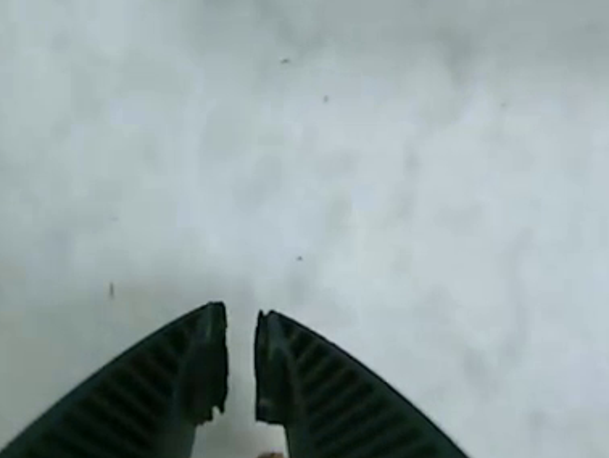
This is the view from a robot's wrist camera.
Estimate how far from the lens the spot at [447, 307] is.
I'd say 15.3 cm.
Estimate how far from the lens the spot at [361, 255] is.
I'd say 15.4 cm.
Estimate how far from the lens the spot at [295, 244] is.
I'd say 15.4 cm.
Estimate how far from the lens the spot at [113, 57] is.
I'd say 15.5 cm.
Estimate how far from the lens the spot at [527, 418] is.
I'd say 15.1 cm.
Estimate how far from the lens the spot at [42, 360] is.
I'd say 14.8 cm.
